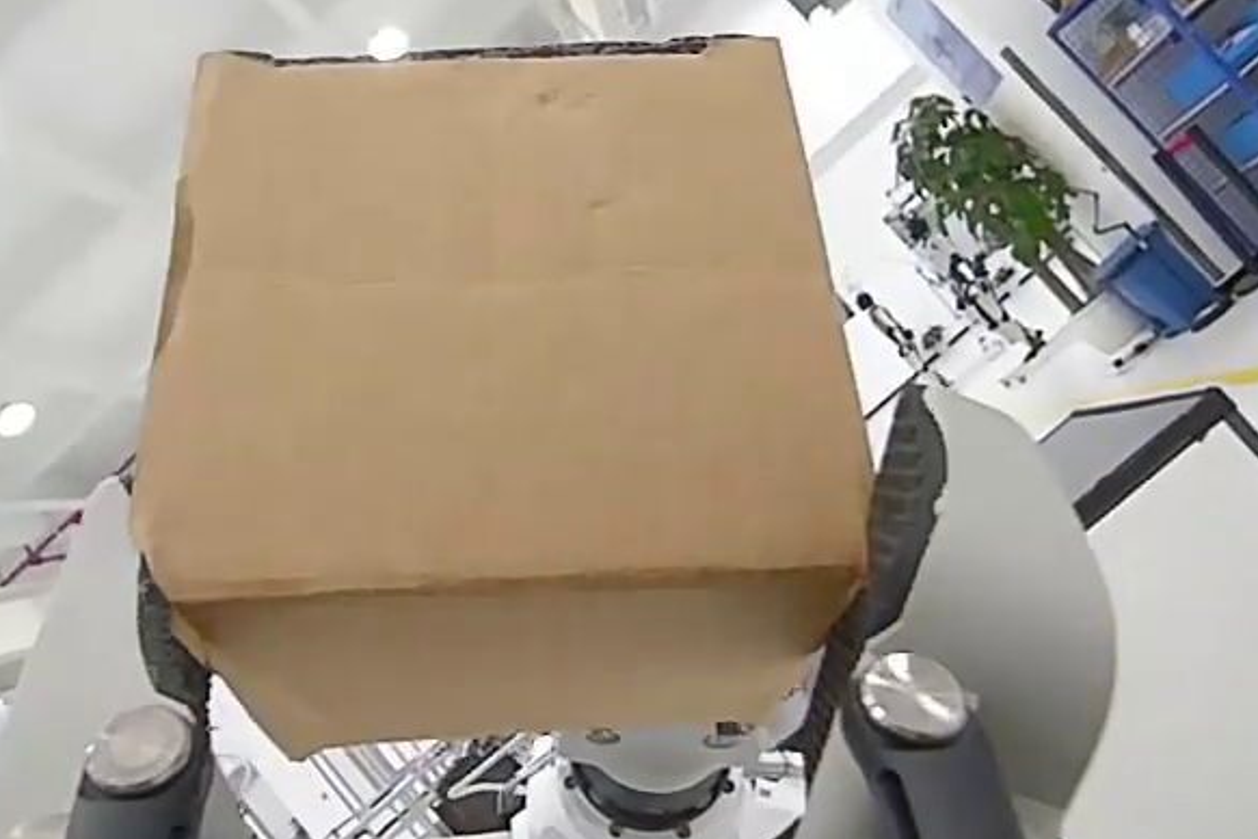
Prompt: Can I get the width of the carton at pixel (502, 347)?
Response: ~7.7 cm.

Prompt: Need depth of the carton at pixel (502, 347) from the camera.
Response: ~11.8 cm.

